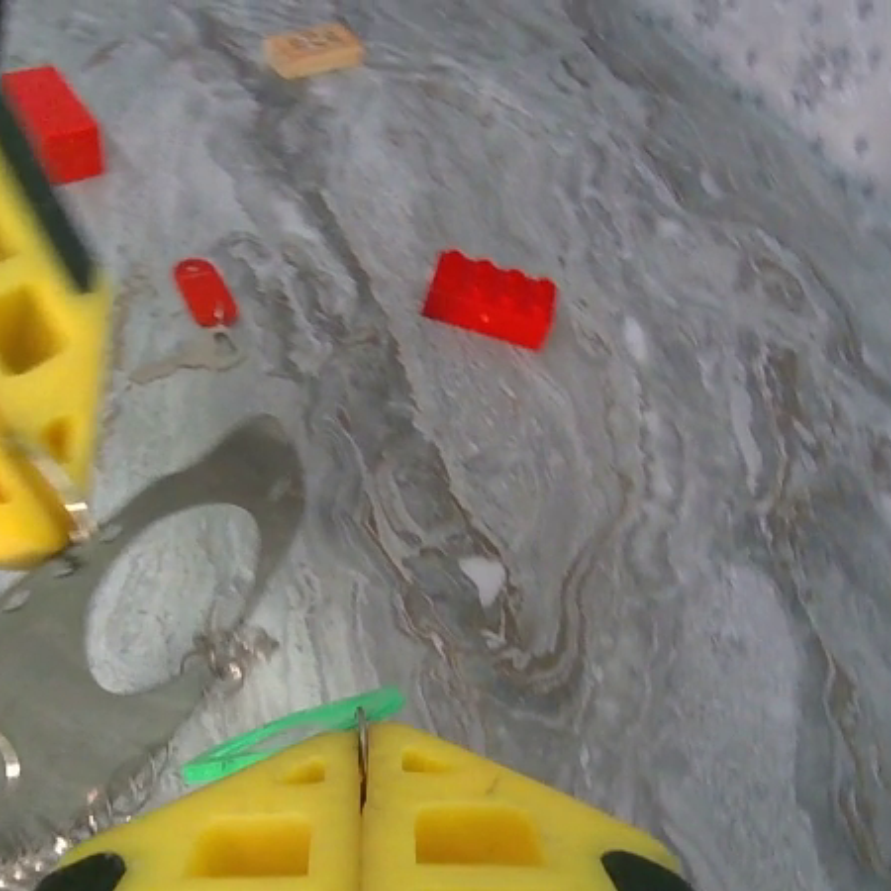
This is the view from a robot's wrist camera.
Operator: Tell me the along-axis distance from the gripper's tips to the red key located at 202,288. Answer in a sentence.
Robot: Along the tool axis, the red key located at 202,288 sits beyond the tool tip by 0.314 m.
